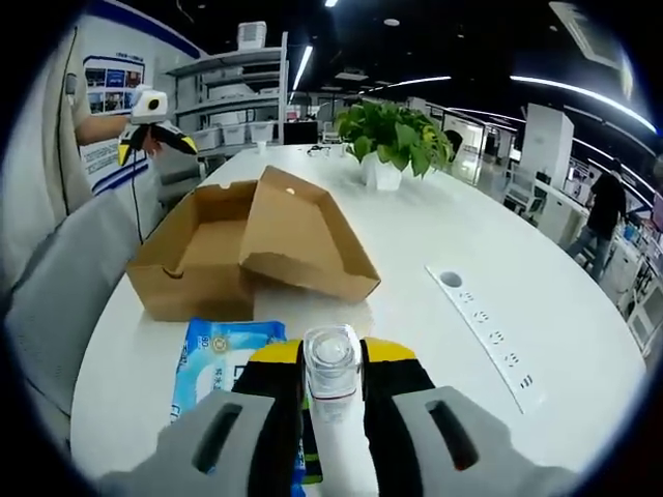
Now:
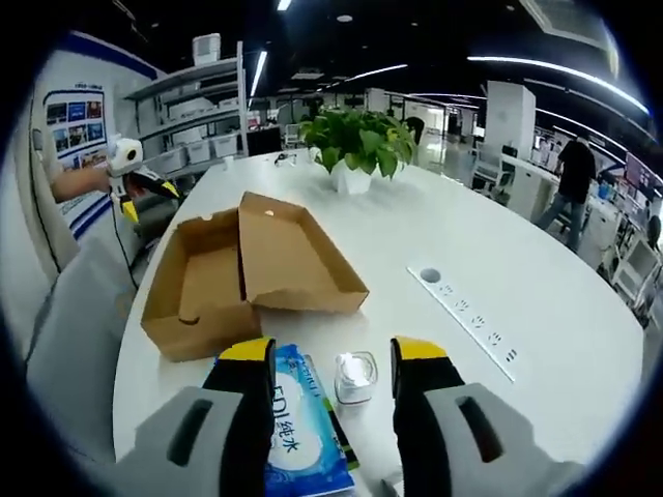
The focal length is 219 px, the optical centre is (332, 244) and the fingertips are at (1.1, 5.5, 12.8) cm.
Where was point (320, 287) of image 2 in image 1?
[327, 269]
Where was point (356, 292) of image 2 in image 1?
[364, 277]
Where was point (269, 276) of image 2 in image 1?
[271, 244]
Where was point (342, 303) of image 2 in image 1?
[347, 288]
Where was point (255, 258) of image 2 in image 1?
[262, 227]
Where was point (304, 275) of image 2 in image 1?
[310, 252]
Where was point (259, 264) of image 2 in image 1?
[265, 233]
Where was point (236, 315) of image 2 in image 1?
[224, 277]
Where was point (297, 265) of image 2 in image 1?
[307, 242]
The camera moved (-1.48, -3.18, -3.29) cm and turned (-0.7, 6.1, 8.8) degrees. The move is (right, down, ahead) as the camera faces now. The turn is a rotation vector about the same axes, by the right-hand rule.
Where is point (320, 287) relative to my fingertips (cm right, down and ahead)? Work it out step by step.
Same point in image 1: (327, 269)
Lens distortion: small
Without the rotation = (327, 269) rotated by (0.7, -6.1, -8.8) degrees = (307, 269)
Disparity in y = 269 - 287 = -18 px
Pixels from centre = 269 - 244 = 25 px
Depth = (focal length * move down - pixels from centre * move ahead) / disparity = (219 * (-3.18) - 25 * (-3.29)) / (-18) = (-696.42 - (-82.25)) / (-18) = -614.17 / (-18) = 34.1 cm
Right of the camera = (x - centre x) * depth / focal length = (320 - 332) * 34.1 / 219 = -1.9 cm
Down from the camera = (y - centre y) * depth / focal length = (287 - 244) * 34.1 / 219 = 6.7 cm
Offset = (right, down, depth) - fingertips = (-1.9, 6.7, 34.1) - (1.1, 5.5, 12.8) = (-3.0, 1.2, 21.3) cm
Would the fingertips close on that exact spot? no
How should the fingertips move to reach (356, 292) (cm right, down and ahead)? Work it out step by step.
Same point in image 1: (364, 277)
Lens distortion: small
Without the rotation = (364, 277) rotated by (0.7, -6.1, -8.8) degrees = (345, 270)
Disparity in y = 270 - 292 = -22 px
Pixels from centre = 270 - 244 = 26 px
Depth = (focal length * move down - pixels from centre * move ahead) / disparity = (219 * (-3.18) - 26 * (-3.29)) / (-22) = (-696.42 - (-85.54)) / (-22) = -610.88 / (-22) = 27.8 cm
Right of the camera = (x - centre x) * depth / focal length = (356 - 332) * 27.8 / 219 = 3.0 cm
Down from the camera = (y - centre y) * depth / focal length = (292 - 244) * 27.8 / 219 = 6.1 cm
Offset = (right, down, depth) - fingertips = (3.0, 6.1, 27.8) - (1.1, 5.5, 12.8) = (1.9, 0.6, 15.0) cm
Would the fingertips close on that exact spot? no
